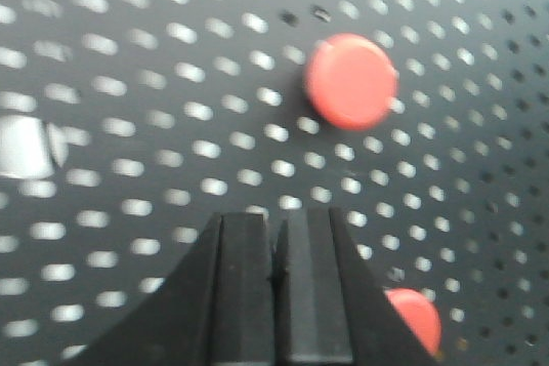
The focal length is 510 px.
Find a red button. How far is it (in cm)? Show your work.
Location: (352, 81)
Edges: (309, 61), (393, 104)
Span in the image = sqrt((393 - 309)^2 + (104 - 61)^2) = 94 px
Physical span ≈ 4.1 cm
Depth = focal length * physical span / span in the image = 510 * 4.1 / 94 = 22.2 cm
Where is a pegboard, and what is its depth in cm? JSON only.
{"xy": [491, 148], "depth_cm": 26.8}
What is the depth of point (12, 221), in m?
0.180
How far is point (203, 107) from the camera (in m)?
0.206
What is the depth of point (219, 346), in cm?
7.4
